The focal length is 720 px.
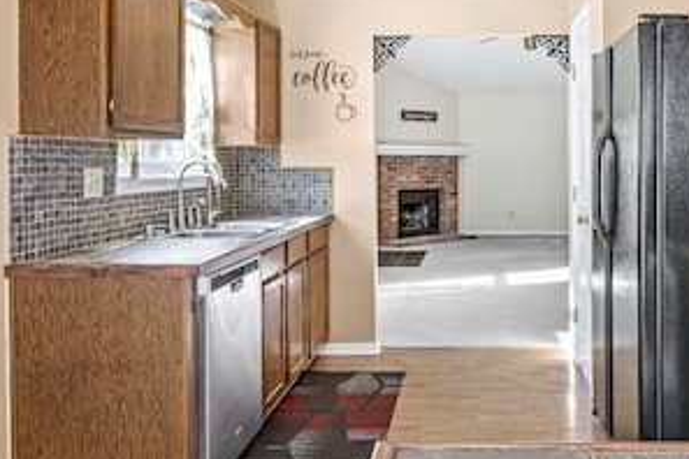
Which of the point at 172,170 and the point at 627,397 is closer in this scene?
the point at 627,397

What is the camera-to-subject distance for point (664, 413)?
8.03 feet

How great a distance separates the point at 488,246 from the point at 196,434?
23.2 feet

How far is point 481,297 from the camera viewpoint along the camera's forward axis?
5.98 meters

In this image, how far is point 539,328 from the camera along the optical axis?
489 centimetres

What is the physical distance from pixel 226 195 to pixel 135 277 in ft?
6.98

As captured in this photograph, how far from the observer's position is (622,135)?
8.66 feet

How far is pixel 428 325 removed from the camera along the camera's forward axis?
5153mm

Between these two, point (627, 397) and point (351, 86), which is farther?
point (351, 86)

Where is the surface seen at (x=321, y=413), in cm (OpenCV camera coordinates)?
(-9, 86, 358)

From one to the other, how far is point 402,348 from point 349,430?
1298 millimetres

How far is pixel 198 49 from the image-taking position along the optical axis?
4069 millimetres

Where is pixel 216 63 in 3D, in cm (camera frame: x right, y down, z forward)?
(-72, -96, 421)

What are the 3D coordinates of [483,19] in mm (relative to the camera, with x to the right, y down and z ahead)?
(856, -1293, 4244)

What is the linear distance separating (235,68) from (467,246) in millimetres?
5710

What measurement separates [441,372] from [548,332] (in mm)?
1050

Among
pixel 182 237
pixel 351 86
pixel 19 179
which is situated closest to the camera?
pixel 19 179

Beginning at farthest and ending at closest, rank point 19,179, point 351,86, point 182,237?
1. point 351,86
2. point 182,237
3. point 19,179

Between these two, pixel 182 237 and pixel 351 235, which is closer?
pixel 182 237

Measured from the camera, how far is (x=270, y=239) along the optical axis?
3293 millimetres

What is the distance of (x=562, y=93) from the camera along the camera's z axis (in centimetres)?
1020

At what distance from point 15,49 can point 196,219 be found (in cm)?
162

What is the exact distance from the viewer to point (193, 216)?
158 inches
